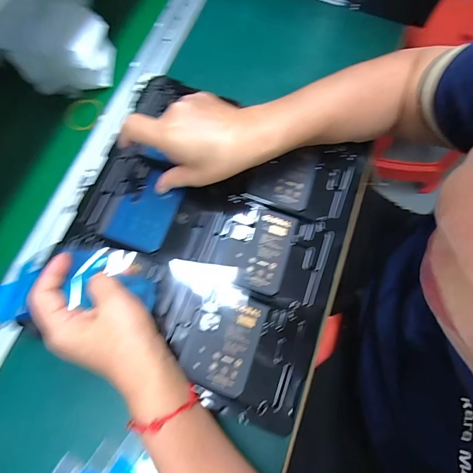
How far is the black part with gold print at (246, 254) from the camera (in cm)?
35.3
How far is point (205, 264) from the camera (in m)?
0.327
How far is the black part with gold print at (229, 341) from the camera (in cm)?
32.4
